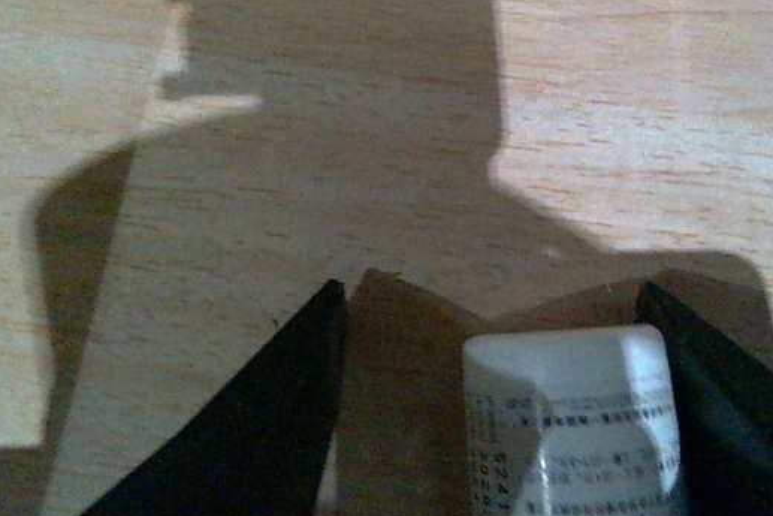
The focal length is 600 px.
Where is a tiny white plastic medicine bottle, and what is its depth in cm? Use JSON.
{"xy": [573, 412], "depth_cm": 7.7}
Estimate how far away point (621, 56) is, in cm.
11.8
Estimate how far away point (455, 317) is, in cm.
10.4
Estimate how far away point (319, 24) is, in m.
0.118
